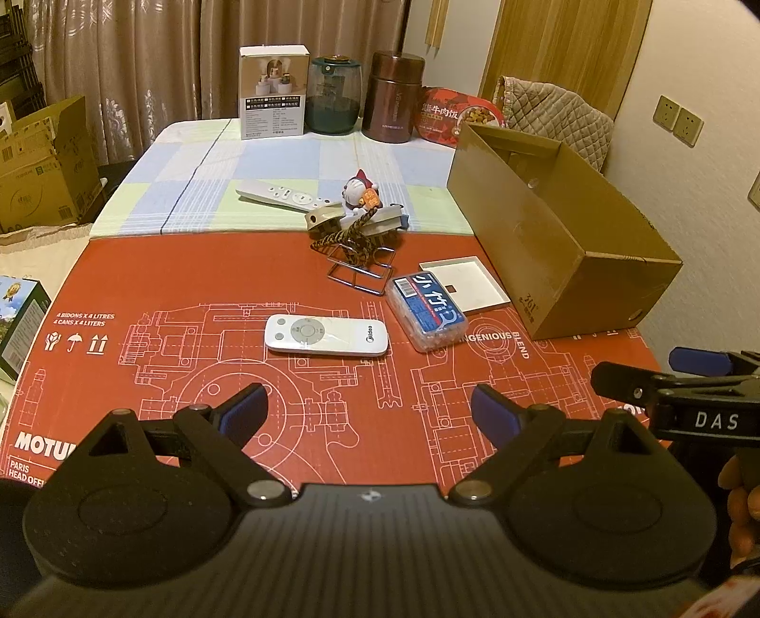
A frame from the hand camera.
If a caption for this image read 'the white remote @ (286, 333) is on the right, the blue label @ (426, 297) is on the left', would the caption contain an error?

yes

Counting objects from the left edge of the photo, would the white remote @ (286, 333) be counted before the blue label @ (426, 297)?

yes

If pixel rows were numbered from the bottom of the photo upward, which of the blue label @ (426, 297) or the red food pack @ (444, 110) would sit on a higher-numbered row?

the red food pack

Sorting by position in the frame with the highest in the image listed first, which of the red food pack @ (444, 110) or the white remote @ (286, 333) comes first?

the red food pack

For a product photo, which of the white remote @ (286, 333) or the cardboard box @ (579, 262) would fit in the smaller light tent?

the white remote

